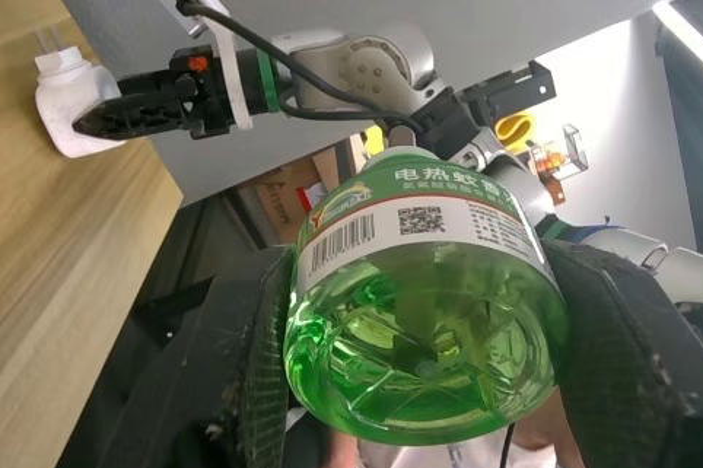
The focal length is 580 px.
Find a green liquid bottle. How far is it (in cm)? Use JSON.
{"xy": [426, 312], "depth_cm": 8.2}
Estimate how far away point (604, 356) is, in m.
0.072
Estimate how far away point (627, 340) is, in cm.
6.6
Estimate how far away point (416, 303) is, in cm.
8.1
